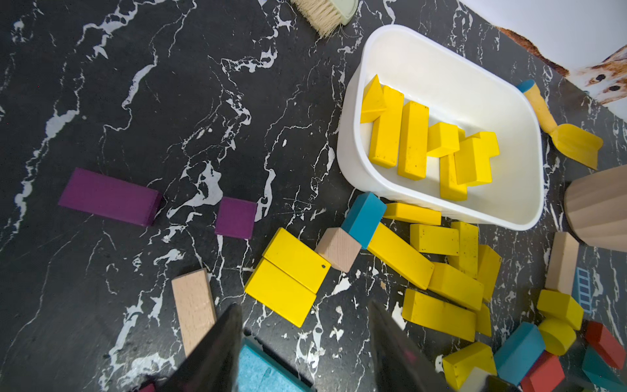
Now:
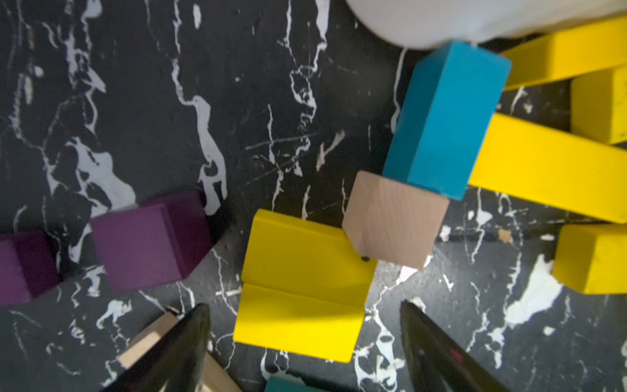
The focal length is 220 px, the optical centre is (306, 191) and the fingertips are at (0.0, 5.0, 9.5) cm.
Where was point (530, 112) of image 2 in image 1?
[395, 231]
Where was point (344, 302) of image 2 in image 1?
[308, 288]
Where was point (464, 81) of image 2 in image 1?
[371, 206]
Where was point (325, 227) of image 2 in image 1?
[308, 247]
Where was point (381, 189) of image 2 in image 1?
[339, 231]
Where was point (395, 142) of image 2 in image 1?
[345, 220]
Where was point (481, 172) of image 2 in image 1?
[373, 243]
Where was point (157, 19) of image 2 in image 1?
[269, 137]
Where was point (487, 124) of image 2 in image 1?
[377, 224]
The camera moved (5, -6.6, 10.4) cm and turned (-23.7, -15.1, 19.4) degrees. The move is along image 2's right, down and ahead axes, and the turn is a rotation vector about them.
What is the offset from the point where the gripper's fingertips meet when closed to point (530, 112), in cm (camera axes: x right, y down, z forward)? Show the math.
In image 1: (395, 231)
Lens distortion: small
With the camera's turn undone = (395, 231) rotated by (23.7, 15.1, -19.4) degrees = (472, 88)
Disparity in x = 472 - 530 = -58 px
Pixels from centre = 472 - 306 = 166 px
Depth = (focal length * move right - pixels from centre * move ahead) / disparity = (220 * 5 - 166 * 10.4) / (-58) = (1100 - 1726.4) / (-58) = -626.4 / (-58) = 10.8 cm
Right of the camera ~ 11.1 cm
Down from the camera ~ -3.7 cm
From the fingertips = (right, down, depth) - fingertips = (11.1, -3.7, 10.8) - (0.0, 5.0, 9.5) = (11.1, -8.7, 1.3) cm
Between the fingers? no
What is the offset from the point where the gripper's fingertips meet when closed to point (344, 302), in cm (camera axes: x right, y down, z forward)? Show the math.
In image 1: (308, 288)
Lens distortion: small
With the camera's turn undone = (308, 288) rotated by (23.7, 15.1, -19.4) degrees = (381, 179)
Disparity in y = 179 - 302 = -123 px
Pixels from centre = 179 - 191 = -12 px
Depth = (focal length * move down - pixels from centre * move ahead) / disparity = (220 * (-6.6) - (-12) * 10.4) / (-123) = (-1452 - (-124.8)) / (-123) = -1327.2 / (-123) = 10.8 cm
Right of the camera ~ 1.8 cm
Down from the camera ~ 5.1 cm
From the fingertips = (right, down, depth) - fingertips = (1.8, 5.1, 10.8) - (0.0, 5.0, 9.5) = (1.8, 0.1, 1.3) cm
Between the fingers? maybe
